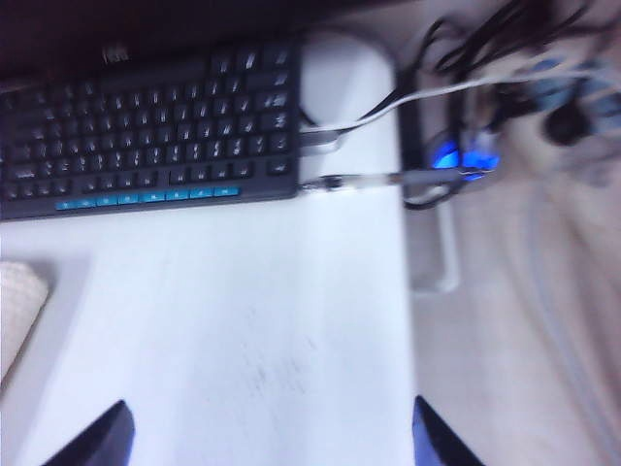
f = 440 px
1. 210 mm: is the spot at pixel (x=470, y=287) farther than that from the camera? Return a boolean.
True
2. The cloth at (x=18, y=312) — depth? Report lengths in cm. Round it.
34 cm
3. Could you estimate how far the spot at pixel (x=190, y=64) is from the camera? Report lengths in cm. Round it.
40 cm
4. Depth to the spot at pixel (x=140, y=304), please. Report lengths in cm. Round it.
34 cm
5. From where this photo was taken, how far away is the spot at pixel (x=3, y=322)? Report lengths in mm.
330 mm
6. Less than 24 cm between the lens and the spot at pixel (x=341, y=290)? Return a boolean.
False
